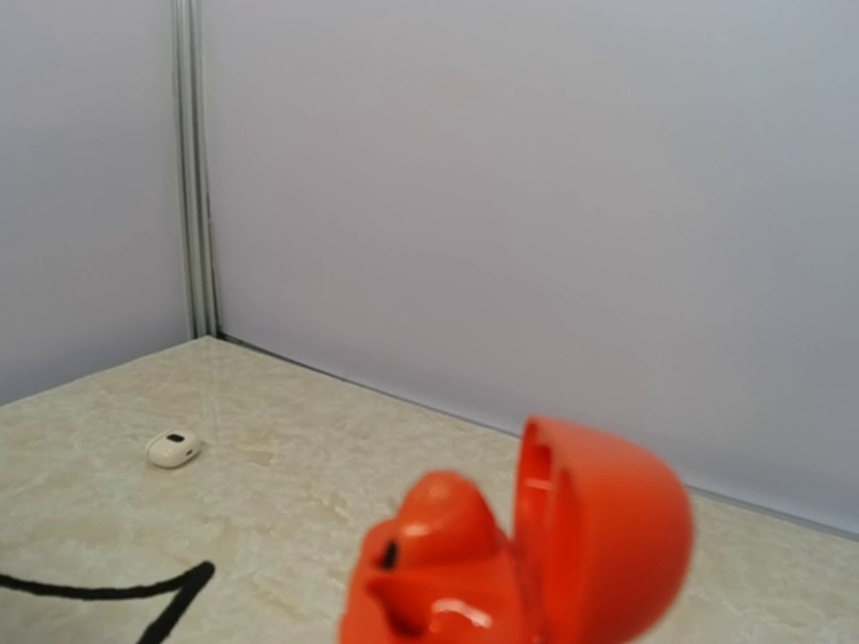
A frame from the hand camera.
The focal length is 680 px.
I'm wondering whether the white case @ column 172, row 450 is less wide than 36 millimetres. no
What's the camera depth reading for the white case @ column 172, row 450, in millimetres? The white case @ column 172, row 450 sits about 630 millimetres away.
